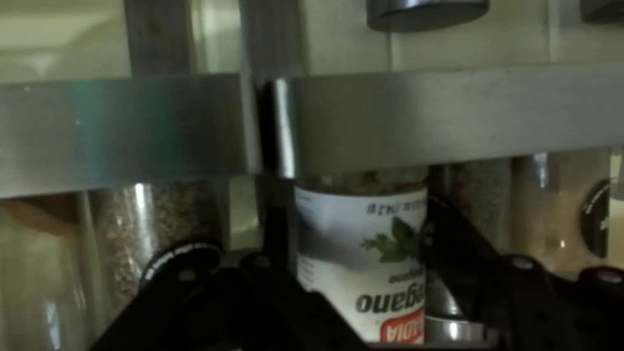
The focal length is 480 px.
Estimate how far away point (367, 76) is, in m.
0.121
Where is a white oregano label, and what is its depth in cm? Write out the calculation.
Position in the image: (373, 281)
Edge pixels: (298, 265), (423, 266)
Size in pixels = sqrt((423 - 298)^2 + (266 - 265)^2) = 125 px
Physical size ≈ 3.9 cm
Depth = focal length * physical size / size in pixels = 480 * 3.9 / 125 = 15.0 cm
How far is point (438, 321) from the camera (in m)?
0.181
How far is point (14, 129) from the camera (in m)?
0.104
